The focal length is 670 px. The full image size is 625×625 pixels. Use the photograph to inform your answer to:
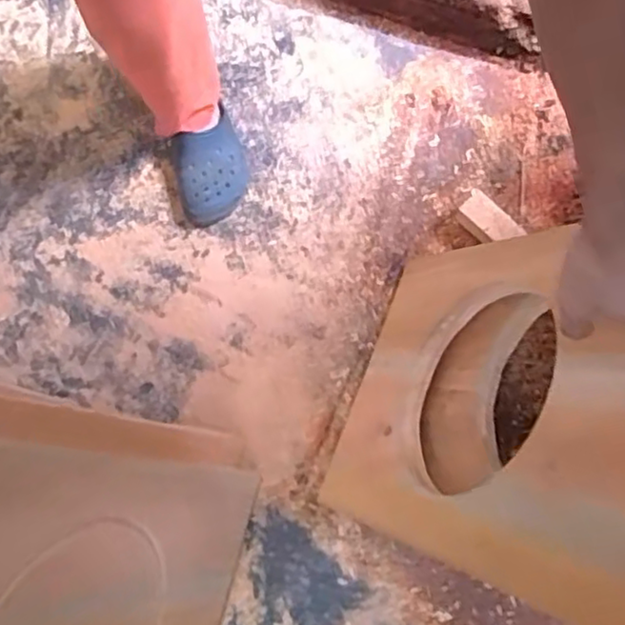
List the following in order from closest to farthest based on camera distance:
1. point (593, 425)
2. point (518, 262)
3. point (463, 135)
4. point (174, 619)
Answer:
1. point (593, 425)
2. point (174, 619)
3. point (518, 262)
4. point (463, 135)

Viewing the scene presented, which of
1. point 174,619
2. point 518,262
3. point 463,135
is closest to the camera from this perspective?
point 174,619

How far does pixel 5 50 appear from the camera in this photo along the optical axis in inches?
45.77

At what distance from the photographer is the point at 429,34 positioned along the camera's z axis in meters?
1.320

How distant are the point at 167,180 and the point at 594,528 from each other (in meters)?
0.811

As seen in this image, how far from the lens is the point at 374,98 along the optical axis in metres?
1.116

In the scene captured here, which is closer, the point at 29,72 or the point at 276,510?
the point at 276,510

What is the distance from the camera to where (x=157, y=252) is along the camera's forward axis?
1069 mm

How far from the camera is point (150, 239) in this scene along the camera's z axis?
3.523 ft

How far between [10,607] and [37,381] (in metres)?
0.400

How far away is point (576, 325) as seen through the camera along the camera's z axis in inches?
20.12

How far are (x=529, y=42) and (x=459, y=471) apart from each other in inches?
33.69

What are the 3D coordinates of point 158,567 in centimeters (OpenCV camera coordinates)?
(-17.5, 28.7, 82.5)

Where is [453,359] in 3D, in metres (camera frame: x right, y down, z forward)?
(0.190, 0.061, 0.910)

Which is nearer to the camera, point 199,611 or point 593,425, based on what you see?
point 593,425

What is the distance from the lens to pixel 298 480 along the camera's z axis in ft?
3.216

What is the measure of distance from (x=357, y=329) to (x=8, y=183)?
619 millimetres

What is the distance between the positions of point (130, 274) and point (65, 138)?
0.892ft

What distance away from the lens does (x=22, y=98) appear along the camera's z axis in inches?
44.53

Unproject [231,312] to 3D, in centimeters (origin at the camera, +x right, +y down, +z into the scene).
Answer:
(-12.3, -0.3, 104.2)

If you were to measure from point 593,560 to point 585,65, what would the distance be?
0.402 m

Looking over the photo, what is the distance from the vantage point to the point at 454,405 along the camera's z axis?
0.882 metres

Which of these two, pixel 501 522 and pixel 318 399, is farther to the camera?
pixel 318 399
